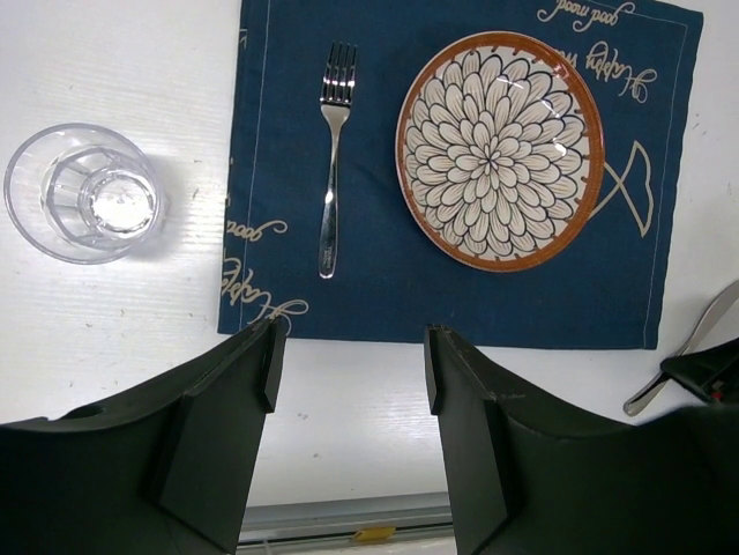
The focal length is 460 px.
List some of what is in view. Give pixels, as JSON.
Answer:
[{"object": "clear glass", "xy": [83, 192]}]

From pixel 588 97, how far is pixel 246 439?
1.412 ft

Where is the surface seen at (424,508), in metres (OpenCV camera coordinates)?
(0.055, 0.227, 0.452)

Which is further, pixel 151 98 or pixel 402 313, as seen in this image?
pixel 402 313

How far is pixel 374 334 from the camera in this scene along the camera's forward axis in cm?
41.6

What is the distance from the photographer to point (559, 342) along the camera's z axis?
470mm

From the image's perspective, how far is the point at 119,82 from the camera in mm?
345

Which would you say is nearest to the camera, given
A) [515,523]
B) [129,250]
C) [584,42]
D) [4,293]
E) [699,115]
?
[515,523]

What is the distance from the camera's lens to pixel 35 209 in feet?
0.913

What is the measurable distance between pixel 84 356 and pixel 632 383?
545 mm

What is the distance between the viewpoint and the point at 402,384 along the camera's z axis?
43.2 cm

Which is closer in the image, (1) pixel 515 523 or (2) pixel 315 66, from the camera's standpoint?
(1) pixel 515 523

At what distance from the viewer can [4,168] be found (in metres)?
0.330

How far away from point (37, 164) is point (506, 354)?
413mm

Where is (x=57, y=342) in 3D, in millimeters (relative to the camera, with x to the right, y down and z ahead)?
(-244, 48, 350)

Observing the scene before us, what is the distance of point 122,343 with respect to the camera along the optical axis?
0.363m

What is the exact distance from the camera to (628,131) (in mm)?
470

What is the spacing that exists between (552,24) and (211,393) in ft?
1.586
